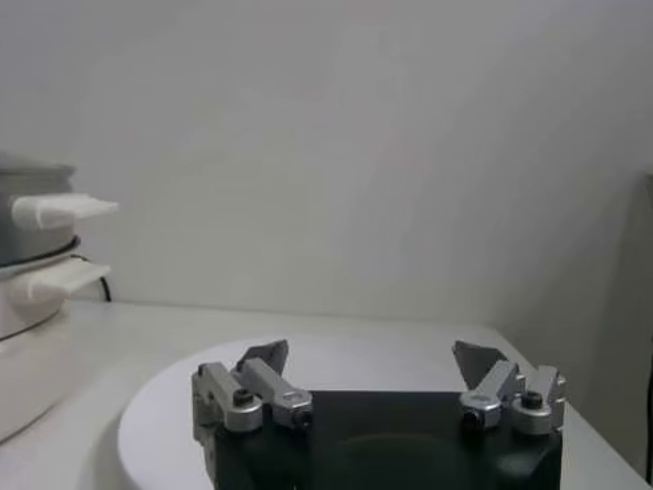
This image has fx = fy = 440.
Q1. how far away is the flat white plate near (x=168, y=398) from the camera in this shot
Use mm.
A1. ~415mm

Q2. Camera distance of point (x=528, y=292) (mm)?
A2. ~717mm

Q3. Please report the distance between the lens and point (x=0, y=139). Use mm.
A3. ~694mm

